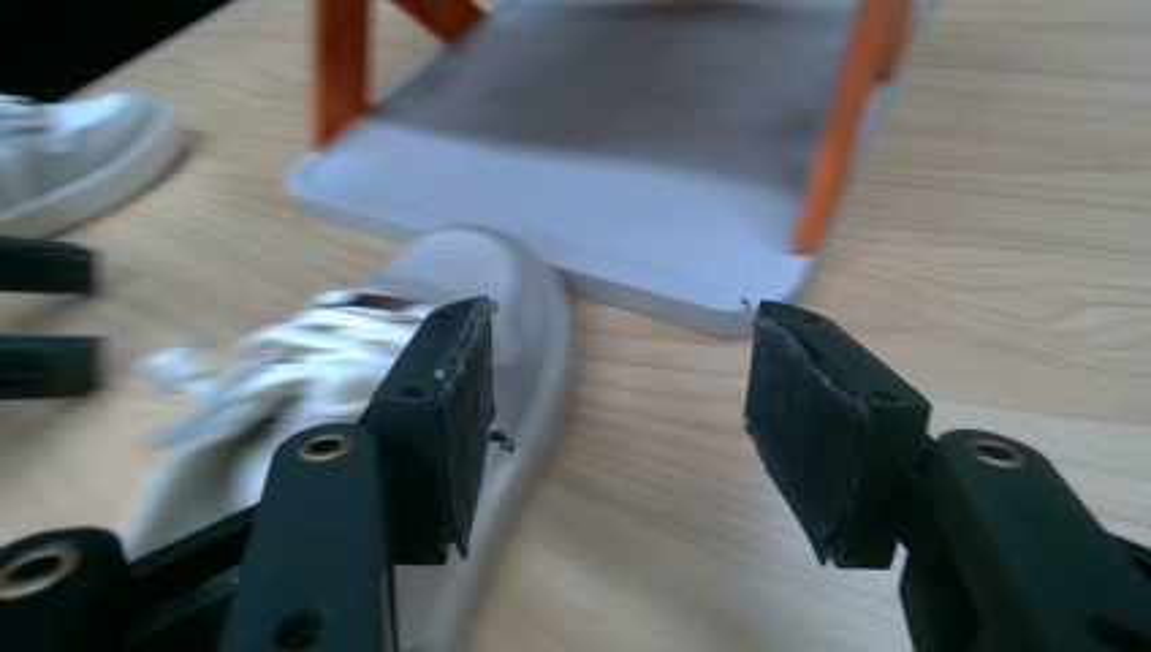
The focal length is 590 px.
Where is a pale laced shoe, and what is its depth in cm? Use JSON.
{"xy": [85, 148], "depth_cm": 30.1}
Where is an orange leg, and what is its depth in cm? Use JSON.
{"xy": [870, 36], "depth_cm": 16.1}
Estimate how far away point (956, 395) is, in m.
0.16
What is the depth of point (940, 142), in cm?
22.2
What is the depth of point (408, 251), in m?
0.18
